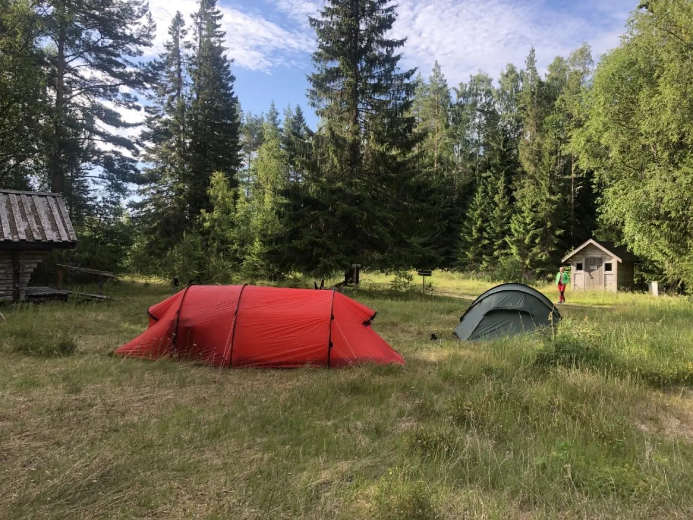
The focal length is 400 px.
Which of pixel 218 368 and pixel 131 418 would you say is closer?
pixel 131 418

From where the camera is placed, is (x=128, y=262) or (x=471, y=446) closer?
(x=471, y=446)

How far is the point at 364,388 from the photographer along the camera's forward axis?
5719 mm

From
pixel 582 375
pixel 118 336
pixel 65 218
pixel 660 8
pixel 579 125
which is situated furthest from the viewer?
pixel 579 125

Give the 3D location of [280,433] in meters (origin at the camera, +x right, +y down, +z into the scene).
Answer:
(-0.70, 1.84, 4.28)

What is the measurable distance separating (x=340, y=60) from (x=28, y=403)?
17.2m

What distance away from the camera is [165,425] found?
14.2ft

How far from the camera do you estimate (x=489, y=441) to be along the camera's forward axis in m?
4.16

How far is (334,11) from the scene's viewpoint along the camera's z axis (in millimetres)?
17875

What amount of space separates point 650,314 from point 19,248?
62.4 ft

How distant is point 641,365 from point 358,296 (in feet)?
36.7

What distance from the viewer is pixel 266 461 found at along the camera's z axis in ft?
12.0

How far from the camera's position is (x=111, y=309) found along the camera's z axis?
39.4 ft

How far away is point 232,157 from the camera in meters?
25.6

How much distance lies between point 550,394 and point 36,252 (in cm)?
1414

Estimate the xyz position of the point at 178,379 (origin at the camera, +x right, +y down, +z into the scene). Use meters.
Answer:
(-2.50, 1.78, 5.98)

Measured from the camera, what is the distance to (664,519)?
2953 millimetres

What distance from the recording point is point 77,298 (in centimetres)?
1296

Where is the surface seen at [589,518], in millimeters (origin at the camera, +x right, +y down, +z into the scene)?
(1789, 1899, 2963)

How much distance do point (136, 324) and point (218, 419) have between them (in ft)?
22.8

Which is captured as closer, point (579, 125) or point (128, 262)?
point (128, 262)

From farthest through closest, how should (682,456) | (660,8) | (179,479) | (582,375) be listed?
(660,8), (582,375), (682,456), (179,479)

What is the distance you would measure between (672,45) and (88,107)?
89.5 feet
